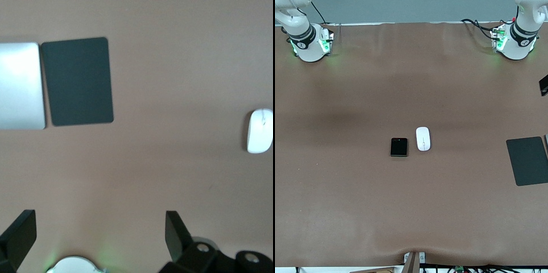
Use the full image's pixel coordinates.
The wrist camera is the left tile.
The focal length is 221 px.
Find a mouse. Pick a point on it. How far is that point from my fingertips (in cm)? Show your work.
Where the fingertips would meet: at (100, 222), depth ≈ 16.4 cm
Mouse: at (260, 131), depth ≈ 54.3 cm
Ahead = object depth - fingertip depth = 54.3 - 16.4 = 37.9 cm
Right of the fingertips ≈ 37.4 cm
Down from the fingertips ≈ -8.2 cm
Total distance = sqrt(ahead^2 + right^2 + down^2) = sqrt(37.9^2 + 37.4^2 + (-8.2)^2) = 53.9 cm
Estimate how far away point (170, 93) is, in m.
0.549
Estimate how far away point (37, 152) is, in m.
0.599
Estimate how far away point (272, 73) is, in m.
0.528
